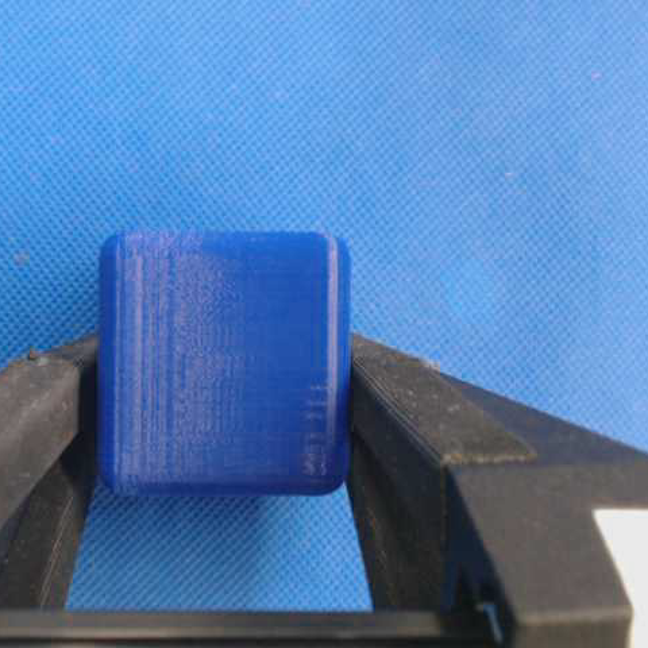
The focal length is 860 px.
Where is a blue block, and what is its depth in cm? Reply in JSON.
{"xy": [226, 351], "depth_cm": 13.0}
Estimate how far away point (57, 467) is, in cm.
13.8
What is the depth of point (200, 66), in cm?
17.9
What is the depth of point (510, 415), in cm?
10.8
